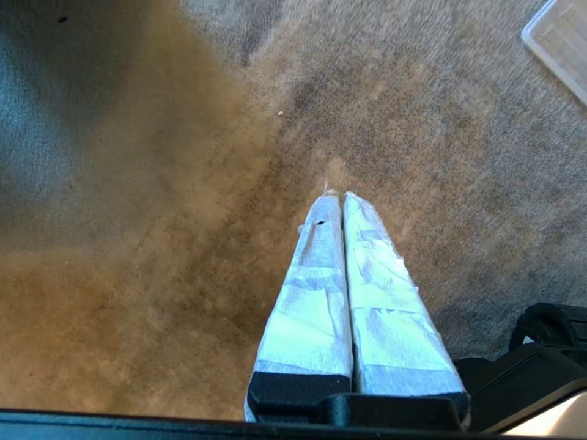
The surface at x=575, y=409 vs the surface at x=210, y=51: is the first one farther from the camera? no
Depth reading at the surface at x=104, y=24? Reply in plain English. 49.8 cm.
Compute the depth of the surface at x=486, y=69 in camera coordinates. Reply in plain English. 49.5 cm, roughly.
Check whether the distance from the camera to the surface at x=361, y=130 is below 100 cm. yes
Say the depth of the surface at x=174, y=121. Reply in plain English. 51.3 cm or so.
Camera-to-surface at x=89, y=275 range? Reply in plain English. Approximately 54.5 cm.
